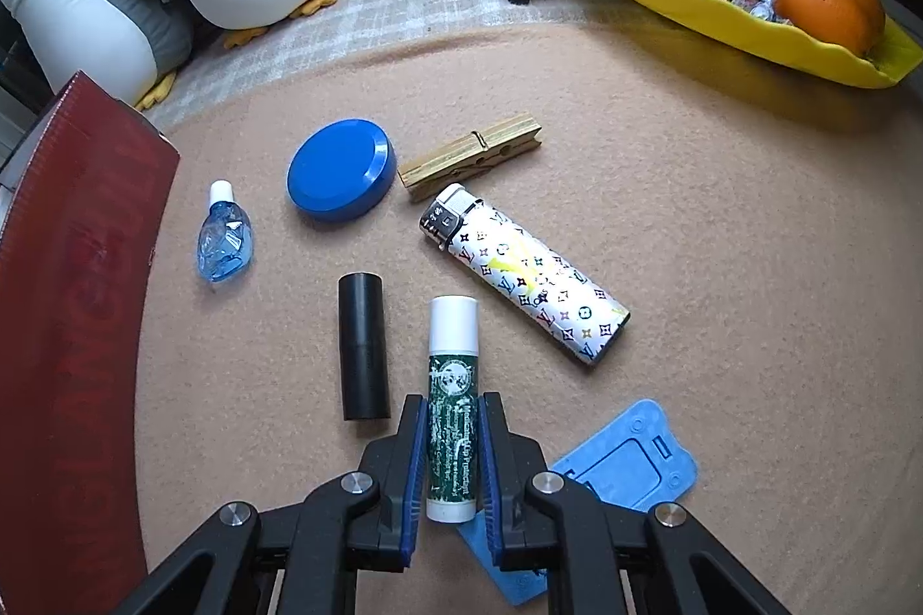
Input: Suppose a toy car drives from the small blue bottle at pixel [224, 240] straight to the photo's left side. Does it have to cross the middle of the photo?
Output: No
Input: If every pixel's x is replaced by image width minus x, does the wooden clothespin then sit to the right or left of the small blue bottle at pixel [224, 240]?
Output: Left
